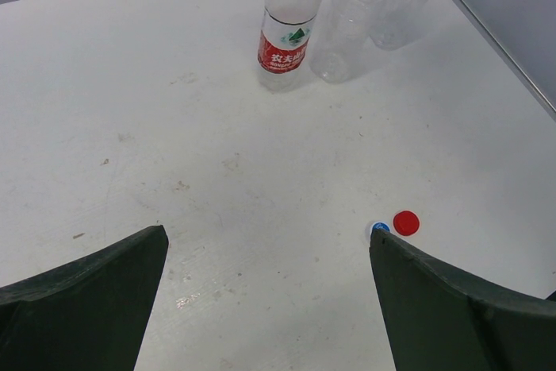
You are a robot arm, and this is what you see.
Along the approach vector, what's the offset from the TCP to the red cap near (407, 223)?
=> 6.8 inches
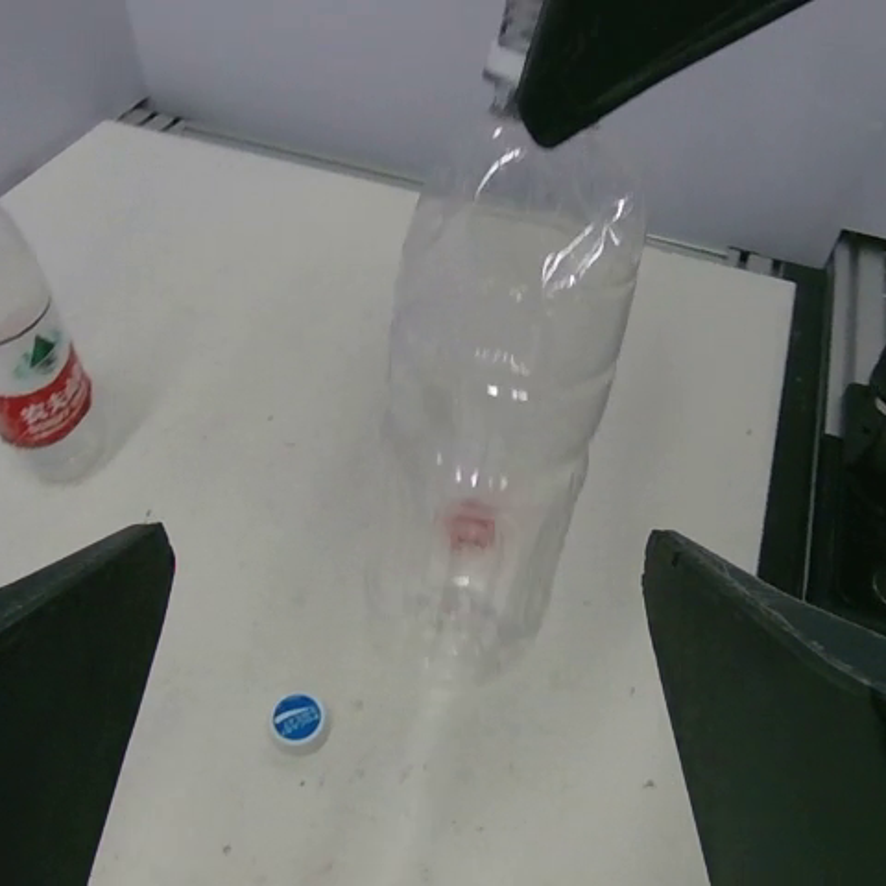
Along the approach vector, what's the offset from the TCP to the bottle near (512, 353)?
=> 2.8 inches
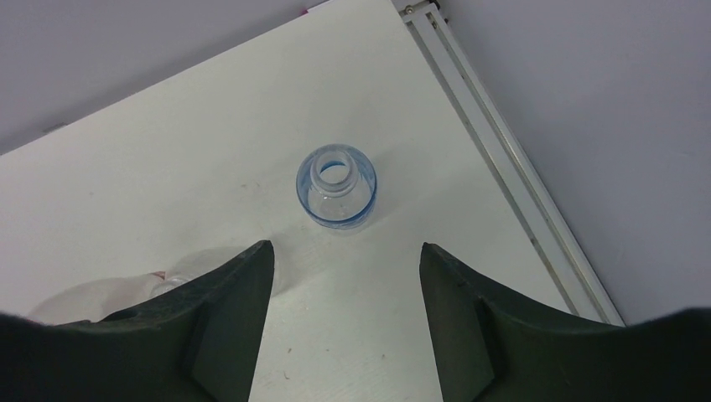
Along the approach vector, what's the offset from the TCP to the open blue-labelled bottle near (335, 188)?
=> 3.2 inches
